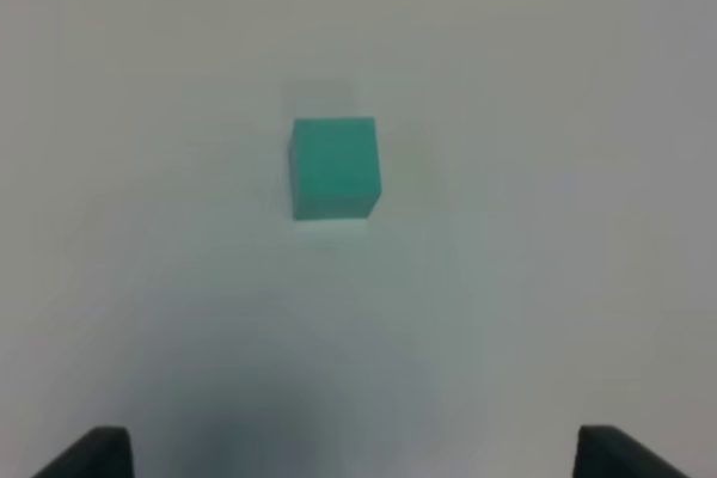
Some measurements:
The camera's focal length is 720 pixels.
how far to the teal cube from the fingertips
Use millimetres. 228 mm
